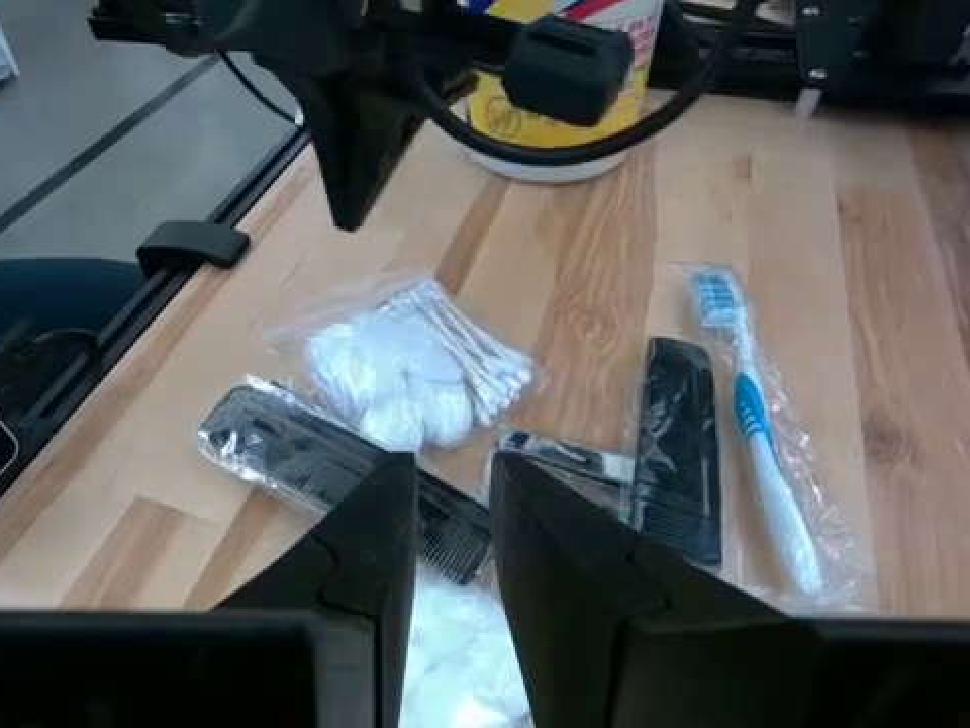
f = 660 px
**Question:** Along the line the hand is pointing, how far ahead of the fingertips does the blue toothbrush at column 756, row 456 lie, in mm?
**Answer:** 121 millimeters.

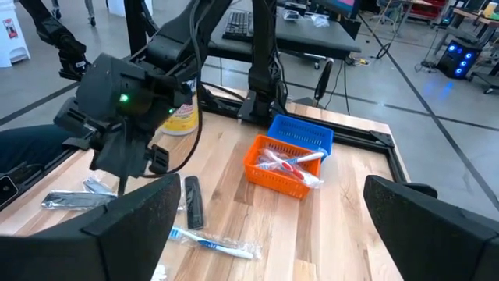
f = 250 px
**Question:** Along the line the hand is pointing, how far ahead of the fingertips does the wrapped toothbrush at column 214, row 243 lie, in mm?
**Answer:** 242 millimeters.

